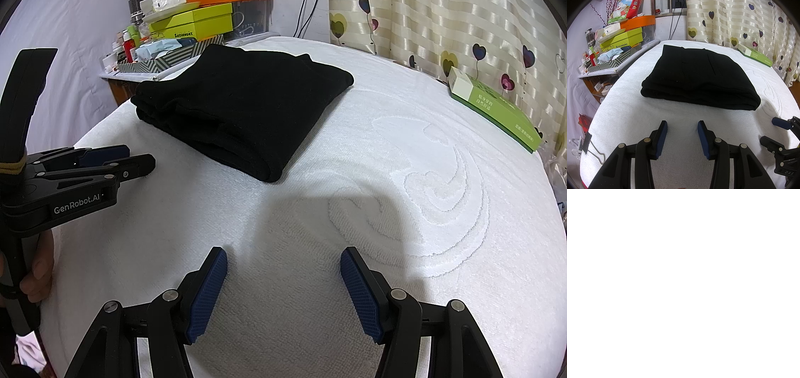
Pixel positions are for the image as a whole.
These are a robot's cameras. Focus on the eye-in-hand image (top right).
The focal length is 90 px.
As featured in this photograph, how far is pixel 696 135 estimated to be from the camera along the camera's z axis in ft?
0.371

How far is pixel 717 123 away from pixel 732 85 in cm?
5.9

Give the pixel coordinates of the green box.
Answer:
(755,56)

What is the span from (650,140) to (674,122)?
5.4cm

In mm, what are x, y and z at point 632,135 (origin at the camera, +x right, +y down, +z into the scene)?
(-72, 51, 109)

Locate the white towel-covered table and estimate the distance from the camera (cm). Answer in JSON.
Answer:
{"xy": [628, 113], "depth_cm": 13.1}

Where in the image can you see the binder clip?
[586, 143]

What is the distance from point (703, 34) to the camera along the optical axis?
0.423 m

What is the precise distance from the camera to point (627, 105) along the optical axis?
0.142m

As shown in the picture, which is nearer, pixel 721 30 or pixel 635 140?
pixel 635 140

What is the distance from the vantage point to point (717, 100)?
0.120 meters

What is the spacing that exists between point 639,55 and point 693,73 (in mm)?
412

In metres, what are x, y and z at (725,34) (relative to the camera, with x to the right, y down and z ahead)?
(0.292, -0.439, 0.426)

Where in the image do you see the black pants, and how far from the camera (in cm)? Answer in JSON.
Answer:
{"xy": [698, 78], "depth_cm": 11.9}

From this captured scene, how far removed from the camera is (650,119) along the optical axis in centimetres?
12.7

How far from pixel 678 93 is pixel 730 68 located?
0.118 meters

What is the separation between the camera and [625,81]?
18.8 centimetres

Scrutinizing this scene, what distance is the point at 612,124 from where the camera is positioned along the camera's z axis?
116mm

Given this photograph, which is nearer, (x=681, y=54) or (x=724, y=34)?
(x=681, y=54)

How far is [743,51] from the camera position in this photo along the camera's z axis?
1.186ft

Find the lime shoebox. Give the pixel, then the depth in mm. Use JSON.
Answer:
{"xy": [625, 39], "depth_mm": 303}

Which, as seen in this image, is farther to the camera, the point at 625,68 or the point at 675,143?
the point at 625,68
